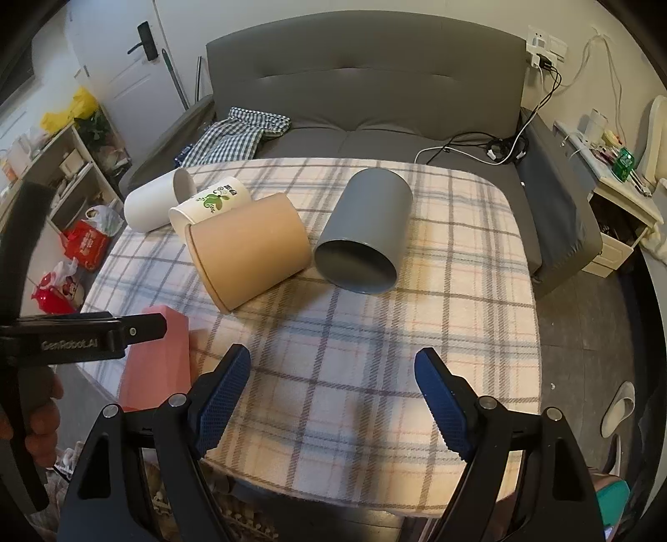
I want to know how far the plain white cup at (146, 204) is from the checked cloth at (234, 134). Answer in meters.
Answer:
0.642
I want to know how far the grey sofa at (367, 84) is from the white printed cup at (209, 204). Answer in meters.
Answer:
0.733
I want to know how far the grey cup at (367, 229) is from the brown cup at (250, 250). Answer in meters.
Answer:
0.086
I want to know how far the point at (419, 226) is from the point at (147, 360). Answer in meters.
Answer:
0.290
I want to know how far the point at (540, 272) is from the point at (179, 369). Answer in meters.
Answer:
0.705
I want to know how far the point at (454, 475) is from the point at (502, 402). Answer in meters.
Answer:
0.071
